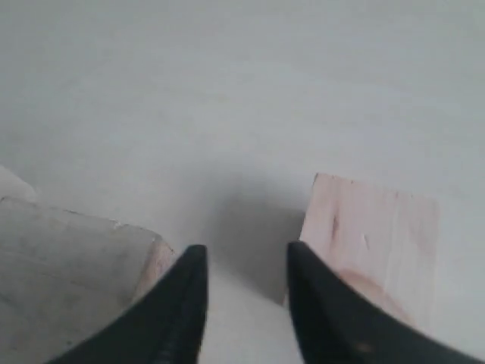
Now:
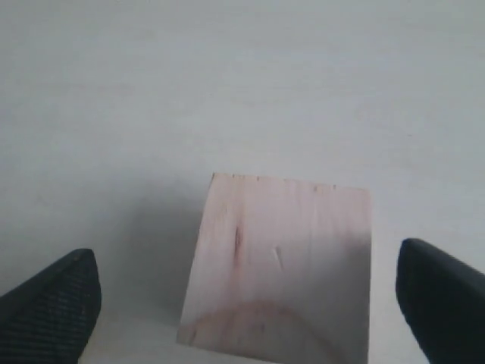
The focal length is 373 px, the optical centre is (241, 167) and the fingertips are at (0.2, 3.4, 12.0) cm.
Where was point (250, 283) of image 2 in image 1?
[344, 258]
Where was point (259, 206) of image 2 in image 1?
[353, 202]
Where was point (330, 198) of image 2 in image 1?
[408, 203]
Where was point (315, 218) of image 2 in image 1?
[396, 217]
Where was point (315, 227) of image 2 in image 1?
[395, 224]
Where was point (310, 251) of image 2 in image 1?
[391, 241]
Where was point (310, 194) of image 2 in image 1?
[392, 198]
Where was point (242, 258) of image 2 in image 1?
[338, 239]
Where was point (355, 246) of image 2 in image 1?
[425, 241]
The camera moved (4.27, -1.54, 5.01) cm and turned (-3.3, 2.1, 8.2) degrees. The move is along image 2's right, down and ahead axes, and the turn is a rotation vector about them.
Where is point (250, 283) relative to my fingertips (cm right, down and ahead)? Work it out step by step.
Match in image 1: (344, 258)
Lens distortion: small
Corrected for the turn = (344, 258) rotated by (3.3, -2.1, -8.2) degrees = (339, 221)
Shift in x = 339 - 250 = 89 px
Pixels from centre = 339 - 241 = 98 px
Depth = (focal length * move right - pixels from centre * move ahead) / shift = (373 * 4.27 - 98 * 5.01) / 89 = (1592.71 - 490.98) / 89 = 1101.73 / 89 = 12.4 cm
Right of the camera = (x - centre x) * depth / focal length = (250 - 241) * 12.4 / 373 = 0.3 cm
Down from the camera = (y - centre y) * depth / focal length = (283 - 167) * 12.4 / 373 = 3.9 cm
From the fingertips = (right, down, depth) - fingertips = (0.3, 3.9, 12.4) - (0.2, 3.4, 12.0) = (0.1, 0.5, 0.4) cm
Between the fingers? yes
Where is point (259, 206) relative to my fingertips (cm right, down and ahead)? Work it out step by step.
Match in image 1: (353, 202)
Lens distortion: small
Corrected for the turn = (353, 202) rotated by (3.3, -2.1, -8.2) degrees = (340, 165)
Shift in x = 340 - 259 = 81 px
Pixels from centre = 340 - 241 = 99 px
Depth = (focal length * move right - pixels from centre * move ahead) / shift = (373 * 4.27 - 99 * 5.01) / 81 = (1592.71 - 495.99) / 81 = 1096.72 / 81 = 13.5 cm
Right of the camera = (x - centre x) * depth / focal length = (259 - 241) * 13.5 / 373 = 0.7 cm
Down from the camera = (y - centre y) * depth / focal length = (206 - 167) * 13.5 / 373 = 1.4 cm
From the fingertips = (right, down, depth) - fingertips = (0.7, 1.4, 13.5) - (0.2, 3.4, 12.0) = (0.5, -2.0, 1.5) cm
Between the fingers? no
